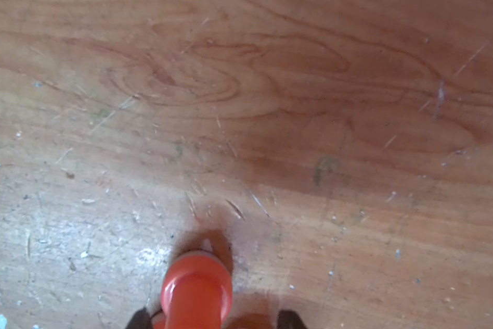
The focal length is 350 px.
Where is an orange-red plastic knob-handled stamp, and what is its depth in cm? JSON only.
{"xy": [196, 296], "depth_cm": 11.6}
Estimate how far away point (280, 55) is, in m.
0.12
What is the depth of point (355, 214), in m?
0.13
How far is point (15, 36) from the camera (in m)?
0.12
